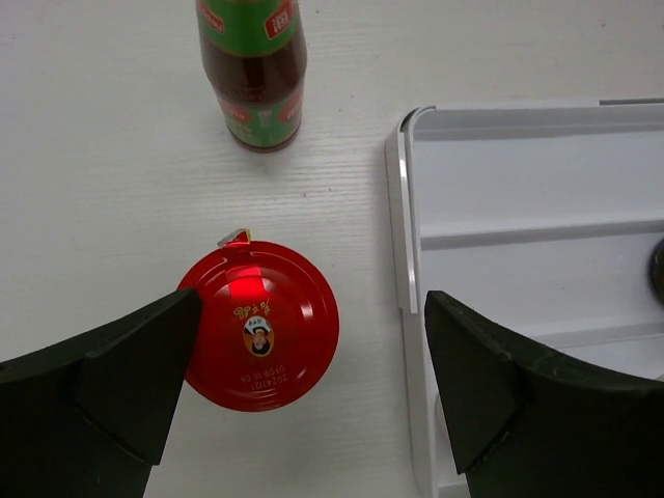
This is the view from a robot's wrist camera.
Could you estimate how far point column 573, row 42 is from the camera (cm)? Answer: That's 32.1 centimetres.
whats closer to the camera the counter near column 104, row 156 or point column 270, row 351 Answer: Point column 270, row 351 is nearer the lens.
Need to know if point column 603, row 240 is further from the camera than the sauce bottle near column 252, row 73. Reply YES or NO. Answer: YES.
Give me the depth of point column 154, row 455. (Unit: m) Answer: Estimated at 0.114 metres.
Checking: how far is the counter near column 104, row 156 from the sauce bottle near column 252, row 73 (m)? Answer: 0.159 metres
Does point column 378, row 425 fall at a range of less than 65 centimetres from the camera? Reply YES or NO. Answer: YES.
